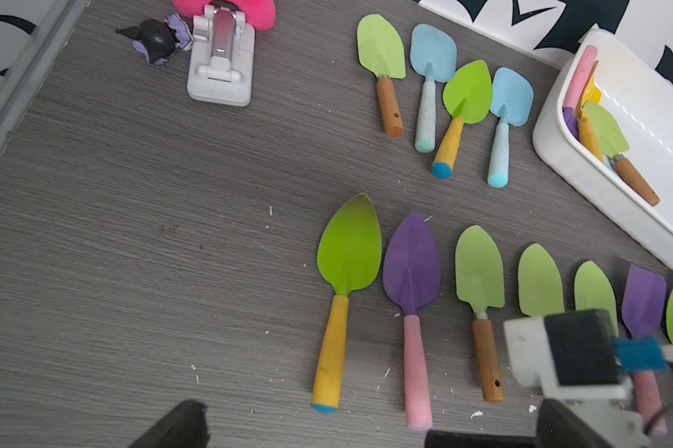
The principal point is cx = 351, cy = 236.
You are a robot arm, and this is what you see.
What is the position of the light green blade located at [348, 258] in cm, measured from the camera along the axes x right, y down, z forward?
-1.6, 3.0, 37.7
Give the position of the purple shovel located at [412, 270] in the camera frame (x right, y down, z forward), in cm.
5.7, 4.5, 39.4
